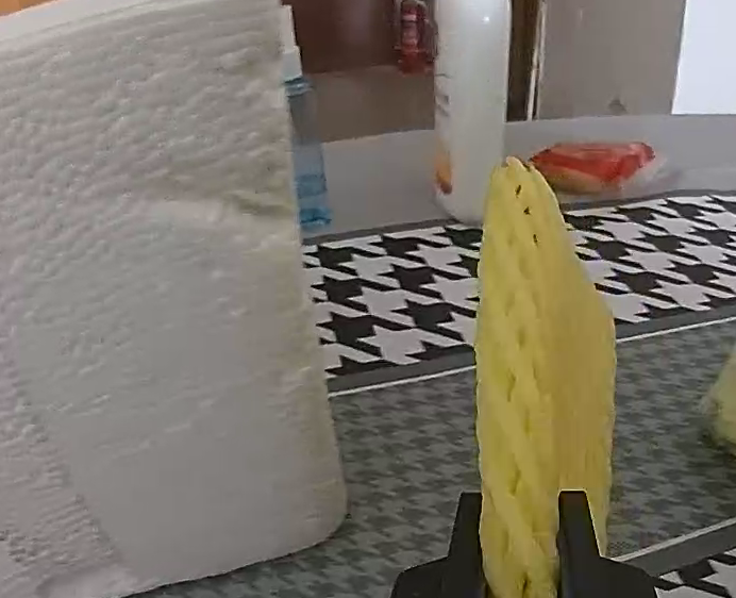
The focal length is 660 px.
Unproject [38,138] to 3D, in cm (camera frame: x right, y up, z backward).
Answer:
(-6.6, 3.1, -11.4)

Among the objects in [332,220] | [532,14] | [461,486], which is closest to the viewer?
[461,486]

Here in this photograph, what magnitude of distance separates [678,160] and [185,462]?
0.420 metres

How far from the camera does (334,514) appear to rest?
0.645ft

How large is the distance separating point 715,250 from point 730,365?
6.19 inches

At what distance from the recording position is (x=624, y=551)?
7.24 inches

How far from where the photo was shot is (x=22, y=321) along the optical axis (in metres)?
0.131

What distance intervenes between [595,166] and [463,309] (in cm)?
15.5

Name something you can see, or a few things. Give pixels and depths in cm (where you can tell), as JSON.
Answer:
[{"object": "yellow foam net sleeve", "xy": [540, 389]}, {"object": "white foam box", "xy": [16, 303], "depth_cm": 12.9}]

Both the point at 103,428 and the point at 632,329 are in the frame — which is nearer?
the point at 103,428

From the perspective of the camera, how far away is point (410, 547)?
0.198 metres

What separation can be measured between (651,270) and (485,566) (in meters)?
0.266

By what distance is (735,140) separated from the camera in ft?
1.575

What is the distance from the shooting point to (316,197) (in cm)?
38.8

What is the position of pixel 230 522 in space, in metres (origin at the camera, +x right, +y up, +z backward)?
(-0.042, -0.064, -0.182)

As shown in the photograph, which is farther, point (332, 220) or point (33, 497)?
point (332, 220)

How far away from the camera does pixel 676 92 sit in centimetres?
130.4

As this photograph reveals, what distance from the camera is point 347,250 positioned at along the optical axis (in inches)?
14.27
